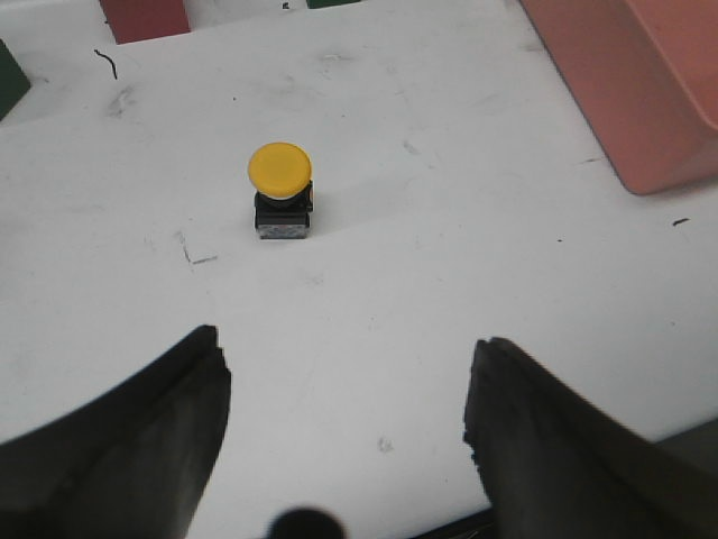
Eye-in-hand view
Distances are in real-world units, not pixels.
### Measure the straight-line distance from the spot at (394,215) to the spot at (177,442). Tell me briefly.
Around 32.4 cm.

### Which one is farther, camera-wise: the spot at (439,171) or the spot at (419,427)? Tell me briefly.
I'd go with the spot at (439,171).

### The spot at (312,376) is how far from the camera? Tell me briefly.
Looks like 35.0 cm.

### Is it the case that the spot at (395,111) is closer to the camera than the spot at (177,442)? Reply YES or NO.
NO

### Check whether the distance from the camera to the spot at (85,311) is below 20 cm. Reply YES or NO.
NO

